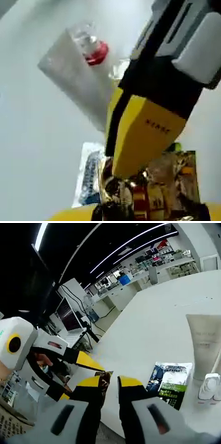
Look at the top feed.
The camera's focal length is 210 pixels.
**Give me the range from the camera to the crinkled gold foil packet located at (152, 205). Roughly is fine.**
0.12 meters

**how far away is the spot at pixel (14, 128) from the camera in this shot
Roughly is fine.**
0.45 meters

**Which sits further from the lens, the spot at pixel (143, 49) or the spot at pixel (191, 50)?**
The spot at pixel (143, 49)

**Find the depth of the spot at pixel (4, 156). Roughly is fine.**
0.42 meters

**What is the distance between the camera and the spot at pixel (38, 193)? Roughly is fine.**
0.34 meters

